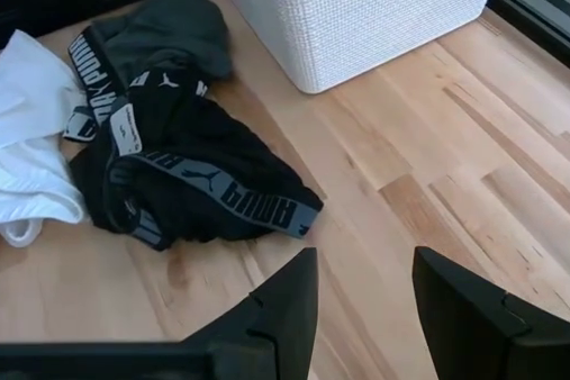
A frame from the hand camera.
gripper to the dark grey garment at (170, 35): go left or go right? left
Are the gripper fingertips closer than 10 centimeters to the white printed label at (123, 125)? No
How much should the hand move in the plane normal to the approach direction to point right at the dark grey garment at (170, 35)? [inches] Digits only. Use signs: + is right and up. (-7.8, 3.4)
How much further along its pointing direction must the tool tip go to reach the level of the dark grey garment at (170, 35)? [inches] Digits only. 13.8
